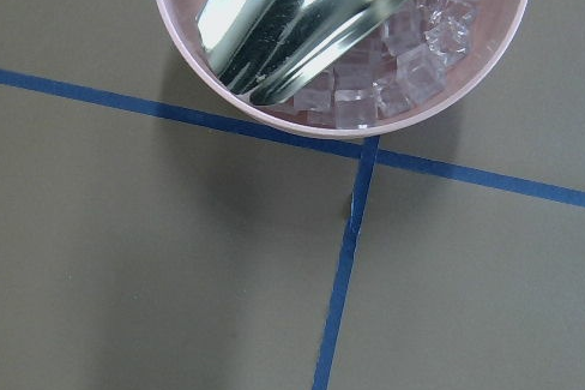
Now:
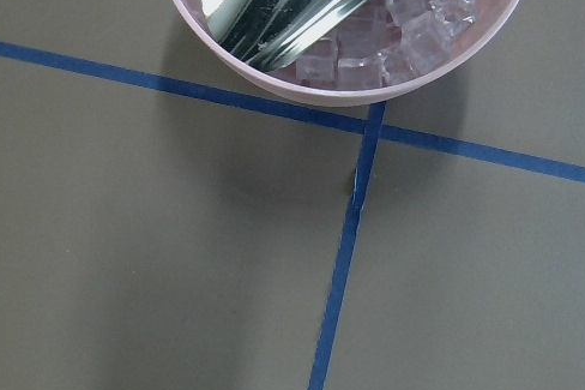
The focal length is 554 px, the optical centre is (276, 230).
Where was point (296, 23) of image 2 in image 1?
[295, 56]
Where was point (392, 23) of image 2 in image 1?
[387, 53]
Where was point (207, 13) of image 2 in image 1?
[207, 48]
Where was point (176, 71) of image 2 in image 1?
[175, 98]
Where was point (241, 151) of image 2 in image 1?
[240, 177]
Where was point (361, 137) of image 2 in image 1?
[357, 162]
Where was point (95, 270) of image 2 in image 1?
[97, 295]
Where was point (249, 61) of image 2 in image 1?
[249, 94]
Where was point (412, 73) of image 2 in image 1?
[408, 104]
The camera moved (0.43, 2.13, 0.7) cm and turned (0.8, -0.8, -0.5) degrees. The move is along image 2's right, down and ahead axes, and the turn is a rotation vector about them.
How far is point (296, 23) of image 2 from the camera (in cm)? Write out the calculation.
Same point in image 1: (295, 56)
Lens distortion: small
With the camera's turn undone = (295, 56) rotated by (-0.8, 0.8, 0.5) degrees = (304, 65)
Shift in y = 65 - 23 = 42 px
Pixels from centre = 65 - 230 = -165 px
Depth = (focal length * move down - pixels from centre * move ahead) / shift = (554 * 2.13 - (-165) * 0.7) / 42 = (1180.02 - (-115.5)) / 42 = 1295.52 / 42 = 30.8 cm
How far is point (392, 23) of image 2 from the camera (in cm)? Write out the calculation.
Same point in image 1: (387, 53)
Lens distortion: small
With the camera's turn undone = (387, 53) rotated by (-0.8, 0.8, 0.5) degrees = (396, 62)
Shift in y = 62 - 23 = 39 px
Pixels from centre = 62 - 230 = -168 px
Depth = (focal length * move down - pixels from centre * move ahead) / shift = (554 * 2.13 - (-168) * 0.7) / 39 = (1180.02 - (-117.6)) / 39 = 1297.62 / 39 = 33.3 cm
